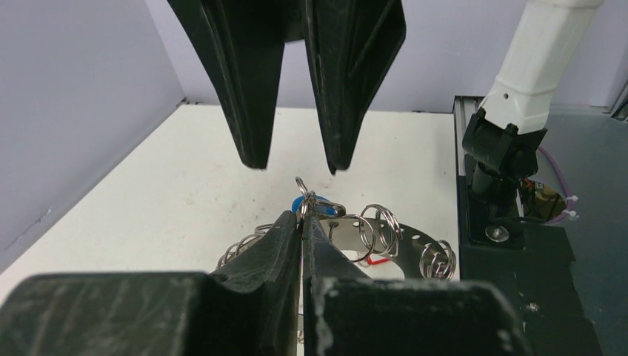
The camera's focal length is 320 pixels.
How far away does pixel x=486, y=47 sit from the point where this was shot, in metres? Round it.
0.64 metres.
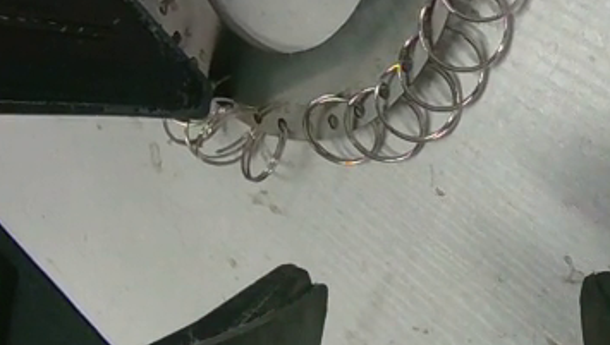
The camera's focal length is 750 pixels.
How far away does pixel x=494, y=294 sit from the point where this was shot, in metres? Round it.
0.20 metres.
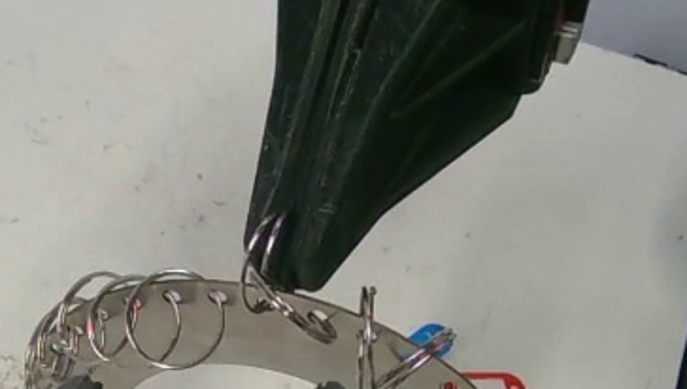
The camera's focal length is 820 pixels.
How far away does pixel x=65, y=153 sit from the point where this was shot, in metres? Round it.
0.58 metres.
